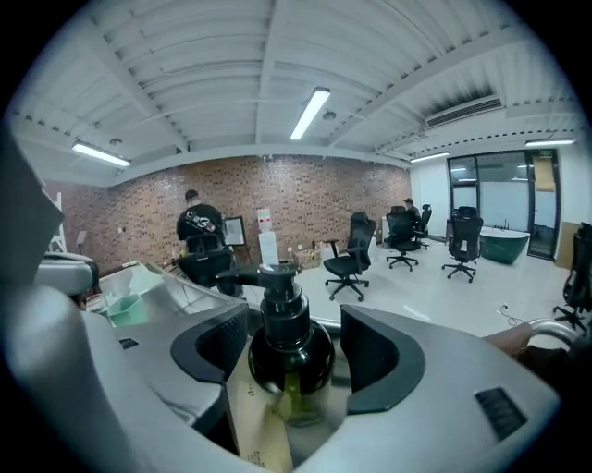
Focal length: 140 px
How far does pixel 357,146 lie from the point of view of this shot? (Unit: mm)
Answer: About 3716 mm
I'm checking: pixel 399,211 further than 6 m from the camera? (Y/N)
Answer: N
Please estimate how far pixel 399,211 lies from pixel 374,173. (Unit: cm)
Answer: About 195.4 cm
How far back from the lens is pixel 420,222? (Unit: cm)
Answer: About 322.1 cm
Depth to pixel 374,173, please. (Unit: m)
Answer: About 4.145 m
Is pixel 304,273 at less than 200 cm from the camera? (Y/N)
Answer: N
